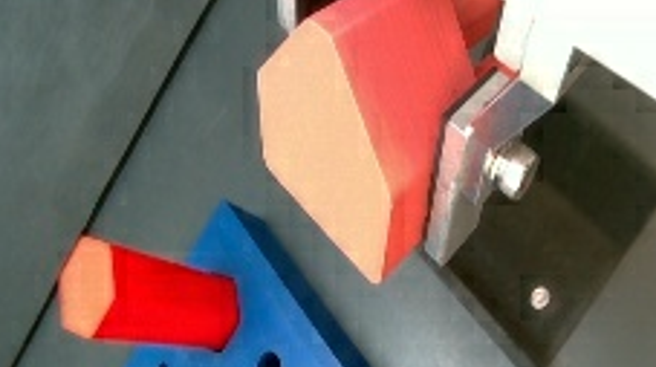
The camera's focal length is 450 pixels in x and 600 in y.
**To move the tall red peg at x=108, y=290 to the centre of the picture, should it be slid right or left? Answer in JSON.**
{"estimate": "right"}

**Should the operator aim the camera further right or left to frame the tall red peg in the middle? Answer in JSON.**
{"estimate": "left"}

